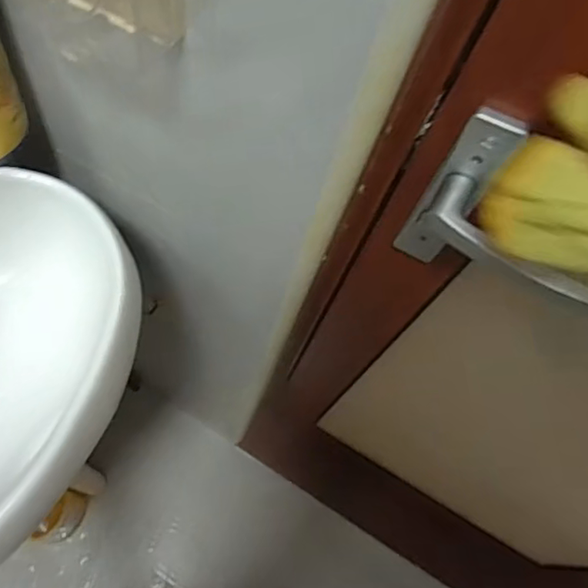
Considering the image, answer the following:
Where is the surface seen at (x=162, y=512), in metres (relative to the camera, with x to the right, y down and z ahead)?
(-0.294, 0.466, 1.227)

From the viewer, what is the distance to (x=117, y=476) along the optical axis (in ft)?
3.976

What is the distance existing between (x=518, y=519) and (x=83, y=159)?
3.898 feet

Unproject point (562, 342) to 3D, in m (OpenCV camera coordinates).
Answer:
(0.468, 0.081, 1.206)

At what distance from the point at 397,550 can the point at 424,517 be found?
3.60 inches

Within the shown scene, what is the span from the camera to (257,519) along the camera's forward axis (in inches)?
49.99

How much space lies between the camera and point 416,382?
140.5 cm

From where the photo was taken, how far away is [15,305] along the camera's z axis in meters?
0.477

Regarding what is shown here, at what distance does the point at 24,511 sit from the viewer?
36.9 cm

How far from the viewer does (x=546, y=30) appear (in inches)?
13.49

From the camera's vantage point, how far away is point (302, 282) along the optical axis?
0.528 m

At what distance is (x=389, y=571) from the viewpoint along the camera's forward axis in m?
1.280

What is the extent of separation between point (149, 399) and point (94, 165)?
821mm

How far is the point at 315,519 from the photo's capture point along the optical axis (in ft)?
4.252

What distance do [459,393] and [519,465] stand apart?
169mm

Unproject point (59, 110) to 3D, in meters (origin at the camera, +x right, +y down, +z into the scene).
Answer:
(-0.209, -0.163, 0.466)
